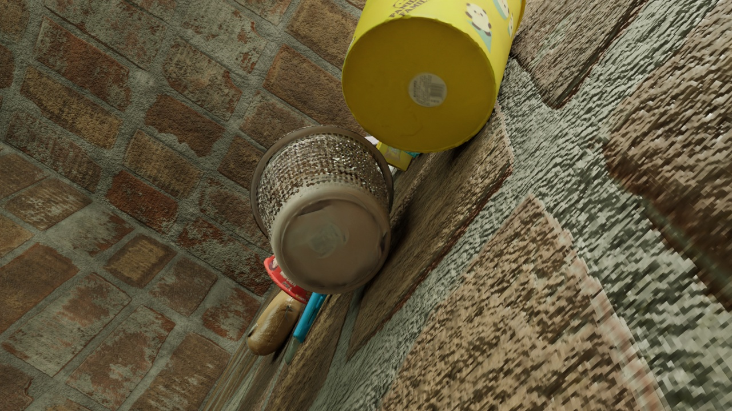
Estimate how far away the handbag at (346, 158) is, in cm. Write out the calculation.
Edges: (300, 154), (391, 174)
Real size: about 22.3 cm
Size in pixels = sqrt((391 - 300)^2 + (174 - 154)^2) = 93 px
Focal length: about 520 px
Depth = focal length * real size / size in pixels = 520 * 22.3 / 93 = 124.7 cm
